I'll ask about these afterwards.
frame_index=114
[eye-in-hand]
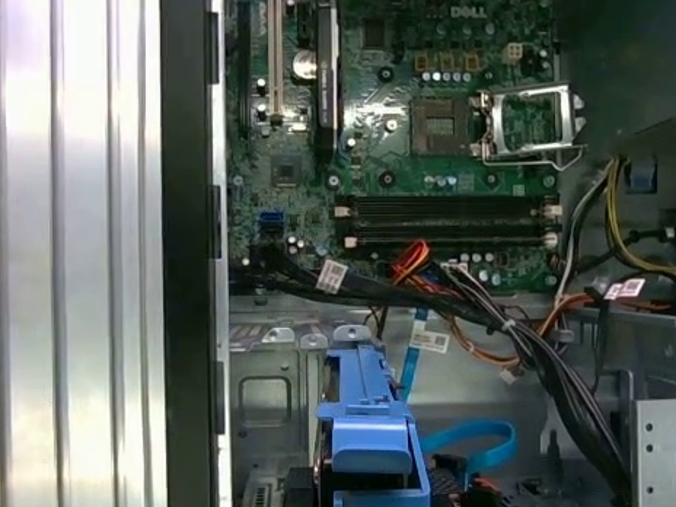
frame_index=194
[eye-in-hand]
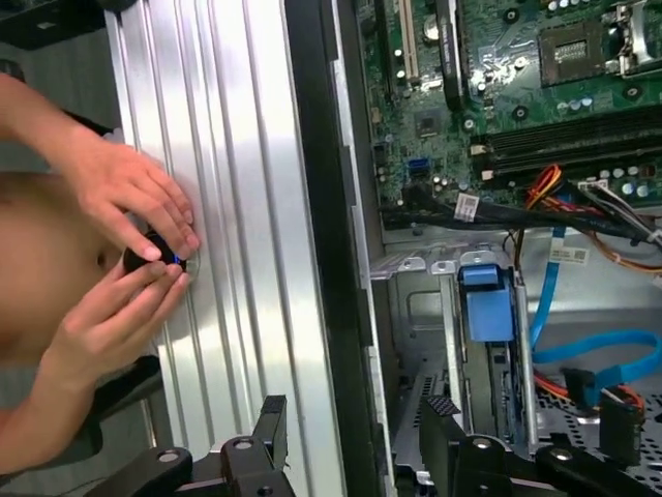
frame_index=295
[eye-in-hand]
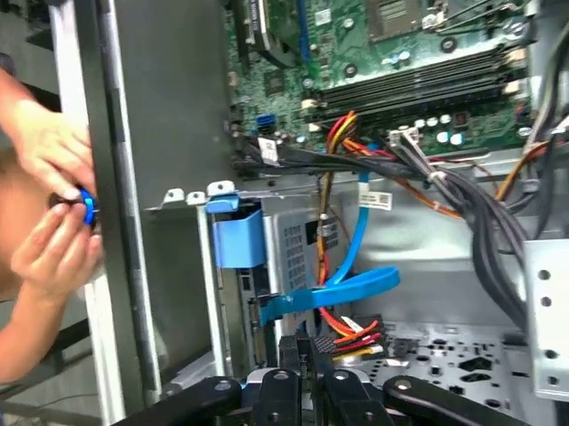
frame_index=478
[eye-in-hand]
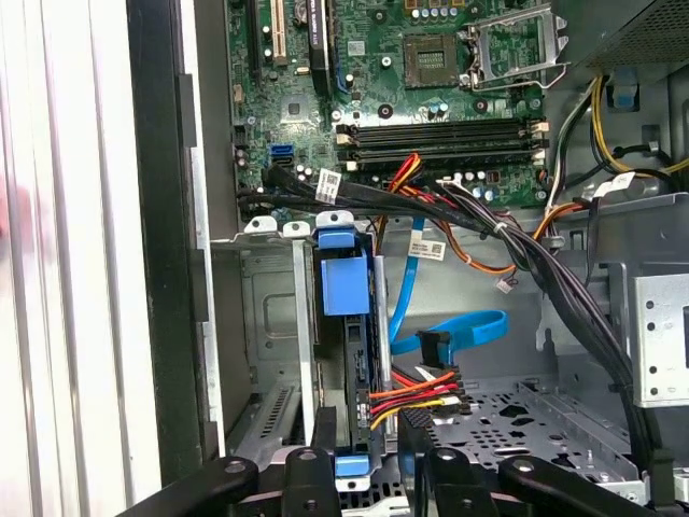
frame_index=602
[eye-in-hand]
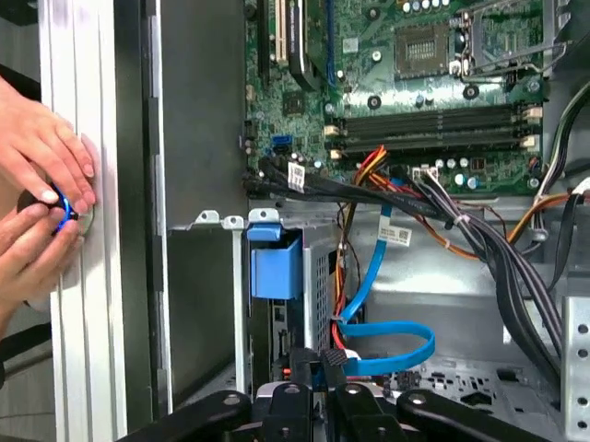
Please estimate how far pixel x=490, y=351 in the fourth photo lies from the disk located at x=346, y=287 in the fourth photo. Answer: 0.208 meters
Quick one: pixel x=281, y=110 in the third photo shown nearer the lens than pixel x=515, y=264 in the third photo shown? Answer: no
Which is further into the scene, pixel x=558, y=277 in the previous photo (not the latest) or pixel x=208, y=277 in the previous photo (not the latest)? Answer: pixel x=558, y=277 in the previous photo (not the latest)
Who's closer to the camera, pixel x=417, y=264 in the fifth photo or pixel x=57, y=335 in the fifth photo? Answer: pixel x=417, y=264 in the fifth photo
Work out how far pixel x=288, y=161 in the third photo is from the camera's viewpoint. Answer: 0.250 meters
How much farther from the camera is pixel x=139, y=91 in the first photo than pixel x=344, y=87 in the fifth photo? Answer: 0.099 meters
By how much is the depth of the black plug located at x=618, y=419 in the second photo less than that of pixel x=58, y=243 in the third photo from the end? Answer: 0.238 meters
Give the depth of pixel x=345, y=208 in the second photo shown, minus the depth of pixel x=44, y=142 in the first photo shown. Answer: -0.192 meters
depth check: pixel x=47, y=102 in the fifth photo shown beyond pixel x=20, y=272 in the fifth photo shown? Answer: yes
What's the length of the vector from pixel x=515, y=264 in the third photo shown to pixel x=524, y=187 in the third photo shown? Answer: 0.050 meters
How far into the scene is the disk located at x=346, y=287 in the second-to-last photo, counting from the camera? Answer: 0.197 meters
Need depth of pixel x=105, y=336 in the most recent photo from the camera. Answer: 0.437 meters
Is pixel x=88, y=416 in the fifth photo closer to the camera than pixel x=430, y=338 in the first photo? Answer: no
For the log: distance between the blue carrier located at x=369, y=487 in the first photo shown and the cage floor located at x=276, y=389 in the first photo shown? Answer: 0.295 meters
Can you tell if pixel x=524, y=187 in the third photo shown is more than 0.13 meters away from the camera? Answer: yes
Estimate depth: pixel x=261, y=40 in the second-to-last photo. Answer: 0.329 meters
